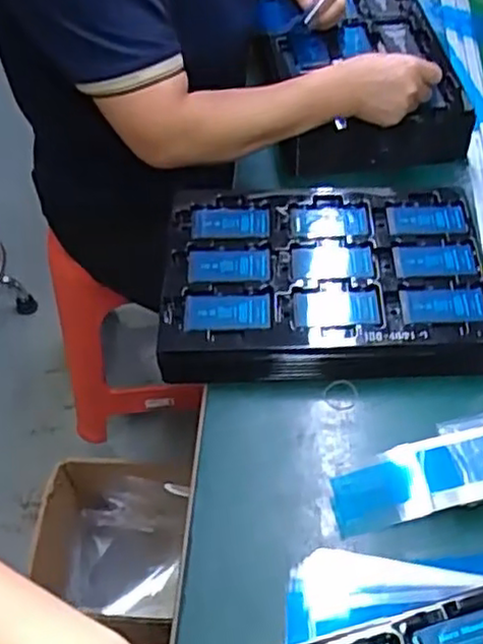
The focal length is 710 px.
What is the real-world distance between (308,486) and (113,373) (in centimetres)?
109.2

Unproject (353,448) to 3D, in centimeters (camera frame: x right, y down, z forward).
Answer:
(10.4, 11.8, 64.5)

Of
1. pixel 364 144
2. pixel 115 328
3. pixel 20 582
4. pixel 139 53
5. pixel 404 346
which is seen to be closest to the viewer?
pixel 20 582

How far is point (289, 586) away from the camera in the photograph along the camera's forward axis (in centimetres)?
56.9

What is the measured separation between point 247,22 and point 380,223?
0.332 meters

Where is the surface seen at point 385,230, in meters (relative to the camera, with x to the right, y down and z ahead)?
(0.156, -0.098, 0.756)

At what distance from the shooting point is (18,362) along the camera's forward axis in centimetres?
156.5

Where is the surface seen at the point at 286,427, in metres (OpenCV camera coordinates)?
(0.043, 0.101, 0.666)

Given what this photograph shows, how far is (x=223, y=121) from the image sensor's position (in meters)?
0.809

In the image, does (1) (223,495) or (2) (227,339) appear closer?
(1) (223,495)

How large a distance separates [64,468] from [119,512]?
0.504ft

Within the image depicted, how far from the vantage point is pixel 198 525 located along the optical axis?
1.955 feet

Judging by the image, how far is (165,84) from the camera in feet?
2.572

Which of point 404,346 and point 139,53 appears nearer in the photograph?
point 404,346

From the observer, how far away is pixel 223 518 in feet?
1.978

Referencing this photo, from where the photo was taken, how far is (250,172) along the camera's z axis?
0.855 meters

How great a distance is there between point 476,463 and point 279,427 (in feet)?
0.609

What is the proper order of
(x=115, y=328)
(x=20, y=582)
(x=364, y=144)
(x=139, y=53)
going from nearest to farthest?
1. (x=20, y=582)
2. (x=139, y=53)
3. (x=364, y=144)
4. (x=115, y=328)

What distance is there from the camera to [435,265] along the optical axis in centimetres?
72.5

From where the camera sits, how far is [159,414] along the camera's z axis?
4.567 ft

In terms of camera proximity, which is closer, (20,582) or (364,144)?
(20,582)

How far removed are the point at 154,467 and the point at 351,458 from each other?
511 mm

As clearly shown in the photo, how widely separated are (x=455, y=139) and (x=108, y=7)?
0.423 meters
